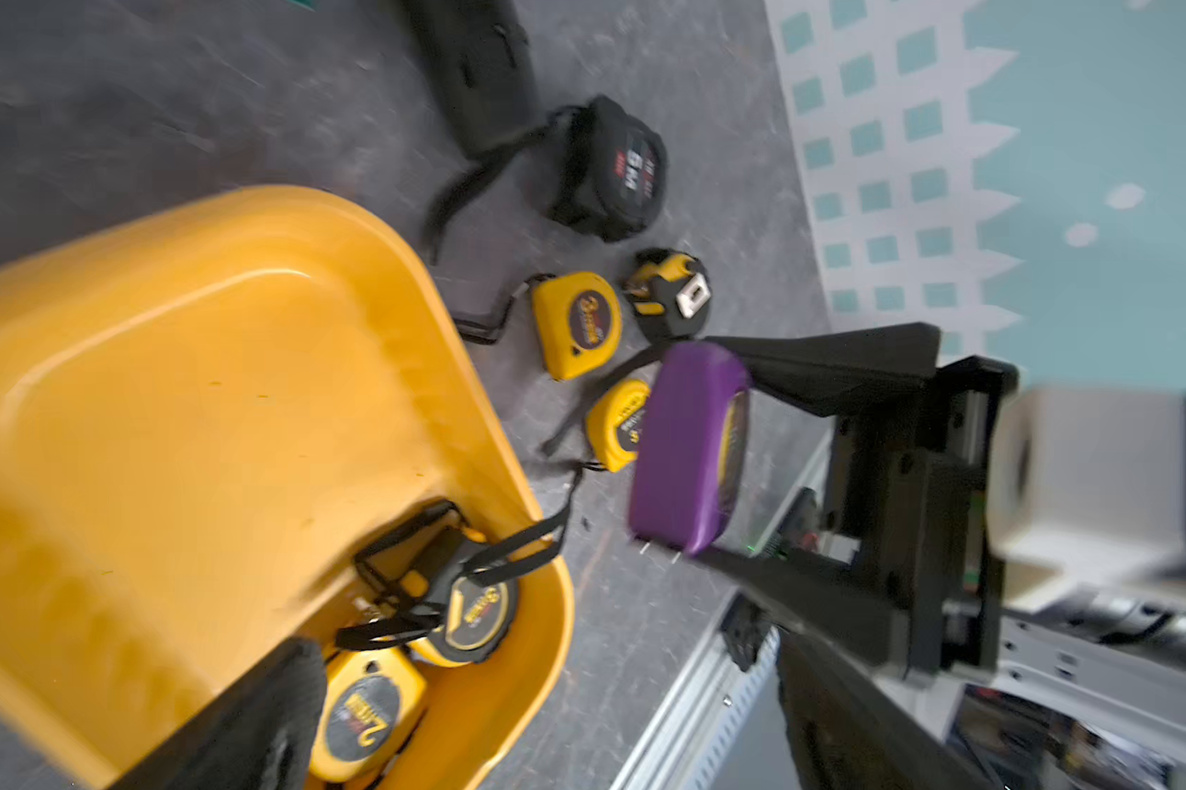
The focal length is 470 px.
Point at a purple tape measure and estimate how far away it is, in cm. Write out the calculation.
Position in the image: (693, 448)
Edge pixels: (676, 548), (707, 343)
Apparent span = √((707 − 676)² + (548 − 343)²) = 207 px
True span ≈ 7.2 cm
Depth = focal length × true span / apparent span = 470 × 7.2 / 207 = 16.3 cm
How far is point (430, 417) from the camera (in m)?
0.252
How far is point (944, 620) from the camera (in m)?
0.157
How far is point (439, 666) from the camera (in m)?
0.259
